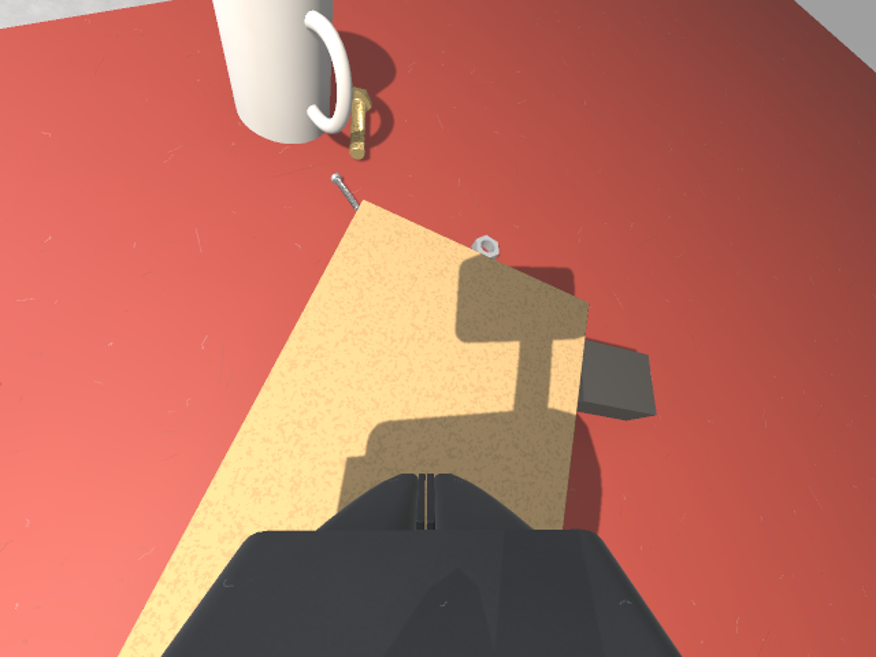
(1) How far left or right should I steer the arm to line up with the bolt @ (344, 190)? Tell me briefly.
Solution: Roughly 6.3 cm left.
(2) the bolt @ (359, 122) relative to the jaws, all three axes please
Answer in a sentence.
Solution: Travel 5.5 cm left, 20.6 cm up and 18.9 cm forward.
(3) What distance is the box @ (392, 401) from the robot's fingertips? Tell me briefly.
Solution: 4.1 cm in a straight line.
